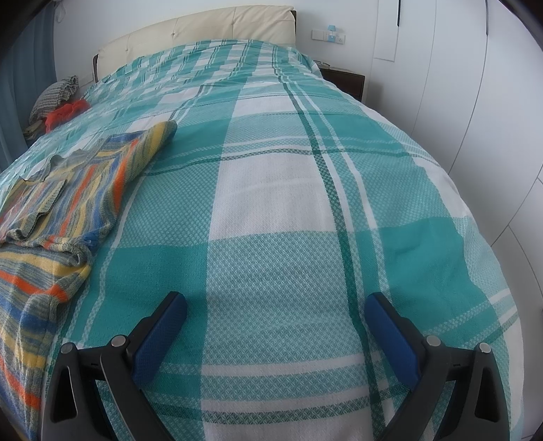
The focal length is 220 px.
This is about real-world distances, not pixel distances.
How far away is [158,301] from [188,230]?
0.045 m

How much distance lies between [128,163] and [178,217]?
0.077 metres

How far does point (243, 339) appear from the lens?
0.258ft

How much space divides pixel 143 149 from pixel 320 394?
204 millimetres

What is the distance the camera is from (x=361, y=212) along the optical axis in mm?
123

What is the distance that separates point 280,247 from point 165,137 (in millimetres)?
150

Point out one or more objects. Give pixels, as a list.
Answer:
- headboard (201, 30)

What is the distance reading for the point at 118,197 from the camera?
5.23 inches

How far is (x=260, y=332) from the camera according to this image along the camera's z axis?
0.081 metres

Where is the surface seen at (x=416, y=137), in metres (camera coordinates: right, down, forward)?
(0.785, -0.468, 0.922)

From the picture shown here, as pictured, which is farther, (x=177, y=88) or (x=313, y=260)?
(x=177, y=88)

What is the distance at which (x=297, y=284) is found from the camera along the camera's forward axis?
95mm

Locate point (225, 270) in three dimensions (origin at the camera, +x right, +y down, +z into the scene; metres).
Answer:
(-0.022, 0.024, 0.101)

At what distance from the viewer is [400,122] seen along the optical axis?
1053 millimetres

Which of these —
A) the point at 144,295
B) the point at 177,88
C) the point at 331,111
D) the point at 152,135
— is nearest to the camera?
the point at 144,295

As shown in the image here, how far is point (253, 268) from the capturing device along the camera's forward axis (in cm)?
10.2

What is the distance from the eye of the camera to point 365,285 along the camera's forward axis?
94 millimetres

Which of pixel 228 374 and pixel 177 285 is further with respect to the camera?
pixel 177 285
